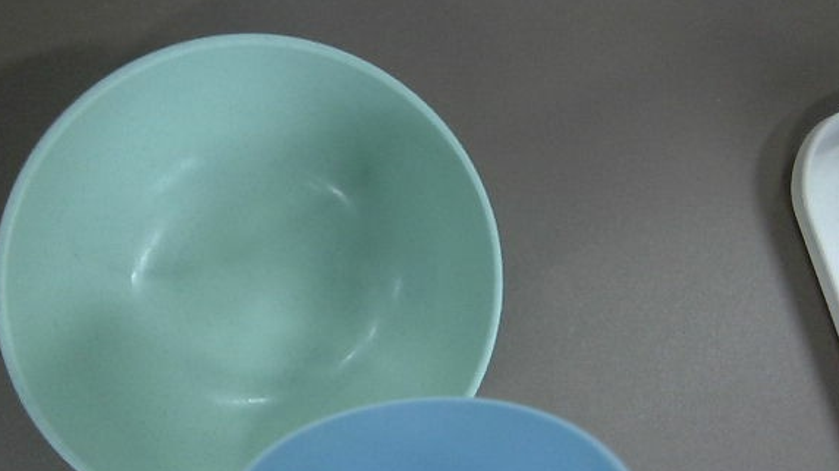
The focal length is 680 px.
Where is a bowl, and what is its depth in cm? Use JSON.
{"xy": [248, 250], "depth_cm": 23.5}
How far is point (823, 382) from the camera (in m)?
0.288
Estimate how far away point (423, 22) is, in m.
0.257
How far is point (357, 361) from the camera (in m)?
0.238
